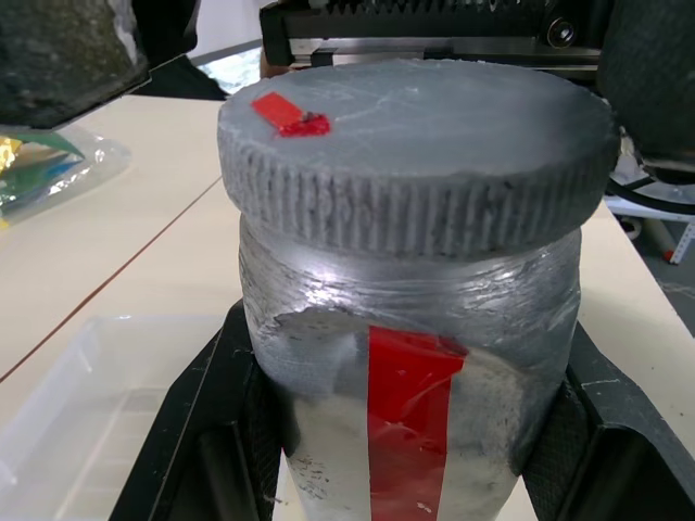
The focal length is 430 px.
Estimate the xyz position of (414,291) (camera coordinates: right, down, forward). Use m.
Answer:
(0.008, 0.004, 0.051)

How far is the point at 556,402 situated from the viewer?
64mm

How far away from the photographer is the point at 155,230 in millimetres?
333

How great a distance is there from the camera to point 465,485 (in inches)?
2.67

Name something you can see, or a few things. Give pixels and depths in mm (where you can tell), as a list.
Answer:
- silvery-grey jar [412,381]: 56 mm
- clear plastic box [86,402]
- round grey lid [412,141]

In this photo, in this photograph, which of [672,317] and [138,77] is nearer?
[138,77]

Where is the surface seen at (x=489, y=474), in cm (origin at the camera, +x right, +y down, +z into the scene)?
(2.3, 3.4, 6.7)

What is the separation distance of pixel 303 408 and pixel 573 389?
4.0 centimetres

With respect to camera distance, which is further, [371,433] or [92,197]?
[92,197]

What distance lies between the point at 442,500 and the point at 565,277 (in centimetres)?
4.2

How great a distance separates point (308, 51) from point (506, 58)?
3.8 cm

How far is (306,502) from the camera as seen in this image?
0.083 m

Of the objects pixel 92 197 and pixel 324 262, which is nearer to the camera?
pixel 324 262

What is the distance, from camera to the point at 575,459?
6.0 cm

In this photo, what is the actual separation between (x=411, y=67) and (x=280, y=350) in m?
0.051

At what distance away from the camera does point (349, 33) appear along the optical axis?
8.0cm

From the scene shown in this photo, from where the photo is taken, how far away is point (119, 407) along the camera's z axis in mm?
192

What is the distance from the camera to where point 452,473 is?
0.215ft
